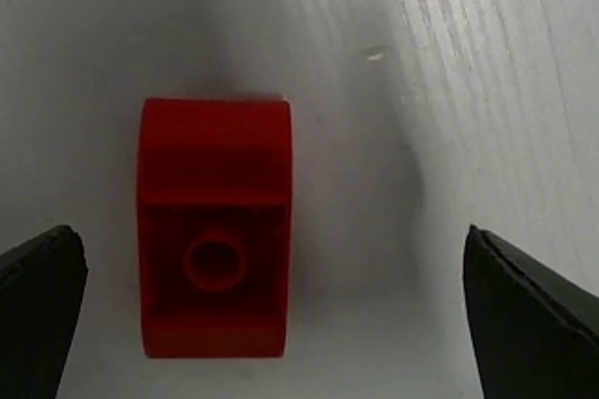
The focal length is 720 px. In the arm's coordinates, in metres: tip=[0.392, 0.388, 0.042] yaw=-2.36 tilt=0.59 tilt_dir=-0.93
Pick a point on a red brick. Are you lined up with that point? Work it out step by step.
Red brick: pixel (215, 227)
Going straight down, the gripper lands at: (272, 240)
Offset right in the image ~ -0.011 m
Offset up in the image ~ 0.003 m
Image right, in the arm's axes = (cos(yaw), sin(yaw)) = (cos(-2.36), sin(-2.36)) = (-0.710, -0.704)
Image up, in the arm's axes = (-sin(yaw), cos(yaw)) = (0.704, -0.710)
Move = offset right * image right + offset up * image up = -0.011 * (-0.710, -0.704) + 0.003 * (0.704, -0.710) = (0.010, 0.006) m
Target = tip + move = (0.392, 0.388) + (0.010, 0.006) = (0.402, 0.394) m
Distance to move = sqrt(0.010**2 + 0.006**2) = 0.012 m
Lined up (within 0.02 m)? 0.012 < 0.02, so yes
